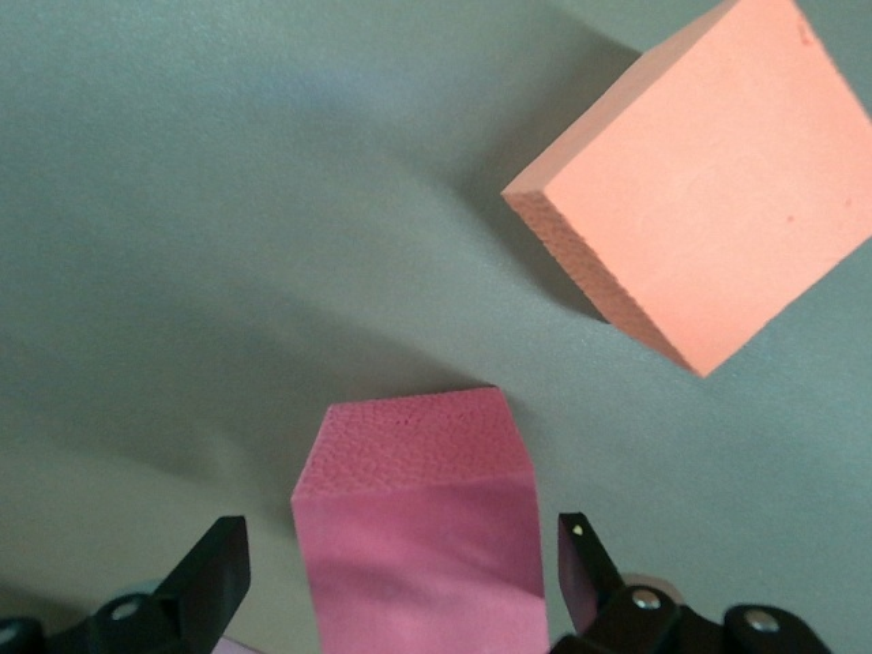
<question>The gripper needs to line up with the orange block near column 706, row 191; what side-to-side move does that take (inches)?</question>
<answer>2.7 inches right.</answer>
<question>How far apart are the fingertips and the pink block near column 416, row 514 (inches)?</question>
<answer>1.6 inches.</answer>
